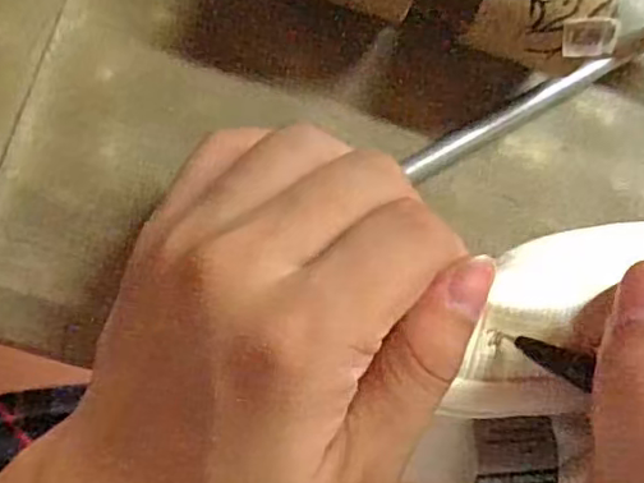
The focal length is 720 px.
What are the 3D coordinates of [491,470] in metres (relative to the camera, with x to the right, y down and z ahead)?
(0.045, 0.059, 0.186)

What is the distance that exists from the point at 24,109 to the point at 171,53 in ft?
0.155

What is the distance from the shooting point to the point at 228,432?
155mm

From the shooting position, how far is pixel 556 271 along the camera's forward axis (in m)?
0.192

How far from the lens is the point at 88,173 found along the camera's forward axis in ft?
0.750

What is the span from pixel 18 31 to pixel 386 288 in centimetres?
14.8

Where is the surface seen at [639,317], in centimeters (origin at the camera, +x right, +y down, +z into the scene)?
(6.6, 1.6, 14.5)

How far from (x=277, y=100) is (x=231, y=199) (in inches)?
2.79

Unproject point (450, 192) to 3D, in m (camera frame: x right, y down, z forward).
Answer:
(0.045, -0.017, 0.242)

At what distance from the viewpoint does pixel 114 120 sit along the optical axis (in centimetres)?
22.9

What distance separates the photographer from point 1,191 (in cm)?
22.6

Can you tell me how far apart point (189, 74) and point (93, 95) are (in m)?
0.030

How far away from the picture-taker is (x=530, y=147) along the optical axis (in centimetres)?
24.5

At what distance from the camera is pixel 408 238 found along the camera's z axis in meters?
0.158

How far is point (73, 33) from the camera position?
0.747 feet

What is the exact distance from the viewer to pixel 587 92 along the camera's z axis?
0.814 feet

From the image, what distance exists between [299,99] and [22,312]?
4.26 inches

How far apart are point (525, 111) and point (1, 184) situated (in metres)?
0.171
